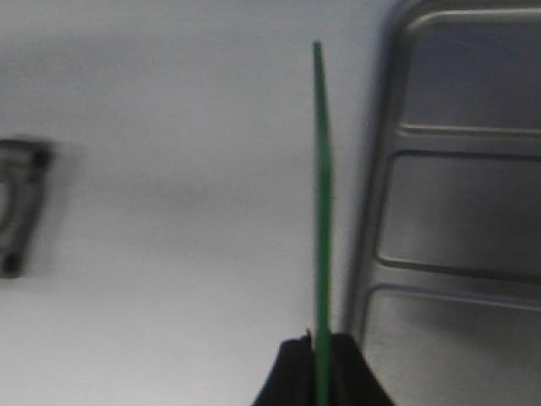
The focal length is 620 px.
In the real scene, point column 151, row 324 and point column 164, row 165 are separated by 6 cm, point to point.
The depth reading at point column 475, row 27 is 20 cm.
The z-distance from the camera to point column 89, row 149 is 25 cm.
